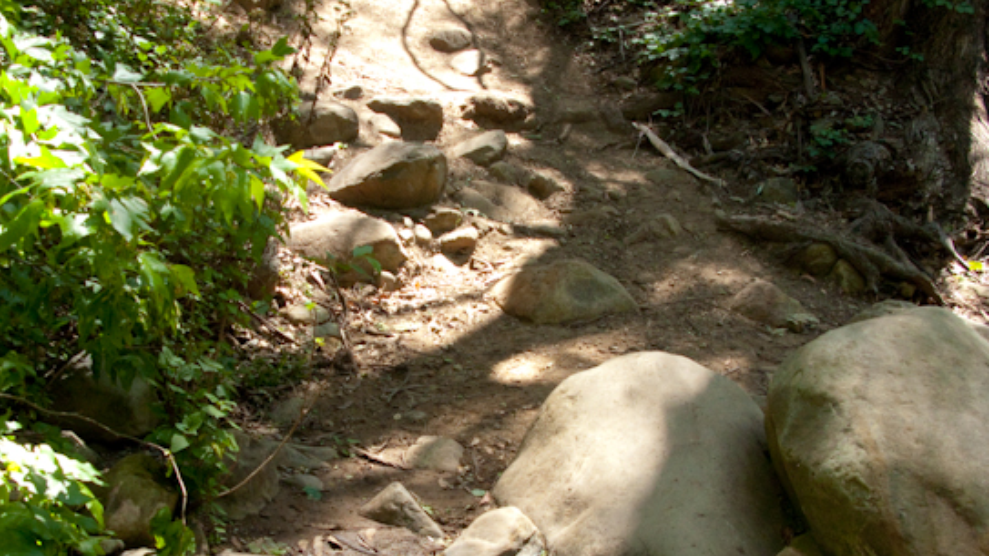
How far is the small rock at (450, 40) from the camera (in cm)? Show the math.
Opposite edges: (428, 38), (472, 38)
Real span ≈ 39.0 cm
Apparent span = 472 − 428 = 44 px
Focal length ≈ 990 px
Distance = focal length × real span / apparent span = 990 × 39.0 / 44 = 877.5 cm
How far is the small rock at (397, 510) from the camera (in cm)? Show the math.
Opposite edges: (361, 508), (444, 534)
Real span ≈ 38.1 cm
Apparent span = √((444 − 361)² + (534 − 508)²) = 87 px
Distance = focal length × real span / apparent span = 990 × 38.1 / 87 = 433.6 cm
